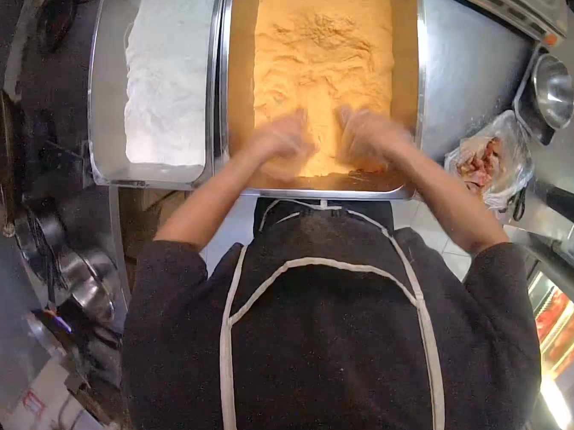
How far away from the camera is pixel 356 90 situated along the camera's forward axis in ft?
1.520

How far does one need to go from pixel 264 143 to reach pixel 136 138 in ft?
1.209

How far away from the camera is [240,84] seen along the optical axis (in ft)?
1.525

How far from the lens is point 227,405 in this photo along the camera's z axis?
14.3 centimetres

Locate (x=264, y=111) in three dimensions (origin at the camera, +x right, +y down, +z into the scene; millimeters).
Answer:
(-49, -211, 504)

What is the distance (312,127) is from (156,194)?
0.735m

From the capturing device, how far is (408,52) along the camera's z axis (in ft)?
1.330

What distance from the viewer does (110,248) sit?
2.183 ft

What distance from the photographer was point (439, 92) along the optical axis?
460 millimetres

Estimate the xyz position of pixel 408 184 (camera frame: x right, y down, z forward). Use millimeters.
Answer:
(190, -46, 379)

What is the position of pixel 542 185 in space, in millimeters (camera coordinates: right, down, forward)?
(747, -71, 490)

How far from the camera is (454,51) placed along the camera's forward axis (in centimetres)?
41.8

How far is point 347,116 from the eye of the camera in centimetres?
44.5

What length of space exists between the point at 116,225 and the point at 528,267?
202.3 centimetres

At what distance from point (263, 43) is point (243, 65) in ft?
0.210

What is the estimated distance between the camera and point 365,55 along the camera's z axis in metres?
0.426

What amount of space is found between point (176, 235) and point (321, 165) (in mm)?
284
